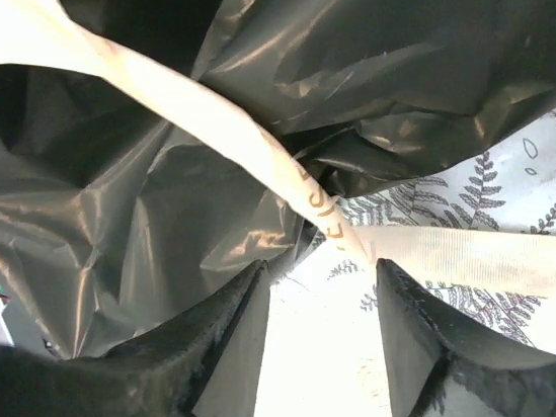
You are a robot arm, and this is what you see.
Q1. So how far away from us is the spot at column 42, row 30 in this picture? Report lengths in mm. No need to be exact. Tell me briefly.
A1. Close to 136 mm.

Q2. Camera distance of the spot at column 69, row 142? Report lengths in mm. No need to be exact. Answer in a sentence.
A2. The camera is 193 mm from the spot at column 69, row 142.

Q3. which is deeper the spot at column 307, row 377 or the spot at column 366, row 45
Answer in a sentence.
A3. The spot at column 307, row 377 is the more distant one.

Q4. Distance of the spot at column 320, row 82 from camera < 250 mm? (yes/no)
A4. Yes

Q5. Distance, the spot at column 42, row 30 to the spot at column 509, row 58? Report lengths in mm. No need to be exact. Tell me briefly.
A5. roughly 138 mm

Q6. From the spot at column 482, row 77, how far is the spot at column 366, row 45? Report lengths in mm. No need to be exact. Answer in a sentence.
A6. The distance is about 37 mm.

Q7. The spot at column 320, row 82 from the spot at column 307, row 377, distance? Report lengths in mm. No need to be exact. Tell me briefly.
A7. approx 154 mm

